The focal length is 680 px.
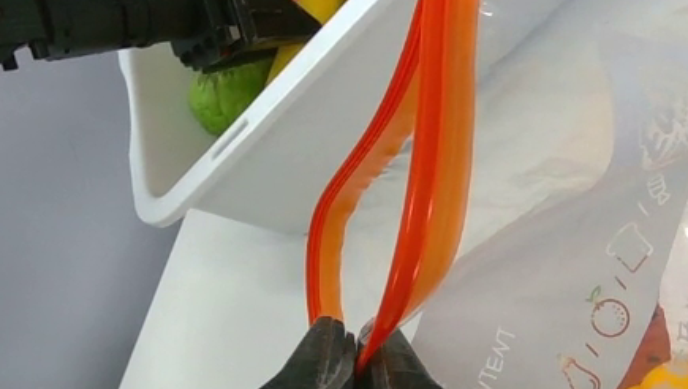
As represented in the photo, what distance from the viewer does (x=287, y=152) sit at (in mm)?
486

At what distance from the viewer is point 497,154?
0.478m

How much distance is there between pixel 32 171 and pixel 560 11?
1.725 feet

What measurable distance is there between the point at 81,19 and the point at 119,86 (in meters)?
0.295

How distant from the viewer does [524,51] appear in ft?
1.601

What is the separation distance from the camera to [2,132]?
68.1cm

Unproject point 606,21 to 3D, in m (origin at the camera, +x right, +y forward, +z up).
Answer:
(0.170, 0.445, 0.112)

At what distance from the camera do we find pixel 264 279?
2.039 feet

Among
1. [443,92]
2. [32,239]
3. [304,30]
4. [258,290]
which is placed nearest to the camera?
[443,92]

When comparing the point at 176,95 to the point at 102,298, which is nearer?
the point at 176,95

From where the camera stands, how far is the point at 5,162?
0.687 metres

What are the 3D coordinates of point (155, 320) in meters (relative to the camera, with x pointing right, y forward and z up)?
(-0.201, 0.728, -0.135)

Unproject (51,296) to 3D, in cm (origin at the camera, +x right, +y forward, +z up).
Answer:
(-31.0, 72.6, -10.9)

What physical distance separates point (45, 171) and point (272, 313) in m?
0.295

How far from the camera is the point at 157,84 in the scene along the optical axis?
63.1 cm

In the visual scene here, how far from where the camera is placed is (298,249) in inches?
23.66

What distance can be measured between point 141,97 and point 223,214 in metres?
0.153

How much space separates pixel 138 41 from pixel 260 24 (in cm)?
8.8

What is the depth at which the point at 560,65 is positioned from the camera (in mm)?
466

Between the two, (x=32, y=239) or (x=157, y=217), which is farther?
(x=32, y=239)

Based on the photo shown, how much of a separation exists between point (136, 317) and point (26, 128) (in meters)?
0.236

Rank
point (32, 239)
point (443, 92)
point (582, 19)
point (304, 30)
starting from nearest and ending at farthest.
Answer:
point (443, 92), point (582, 19), point (304, 30), point (32, 239)
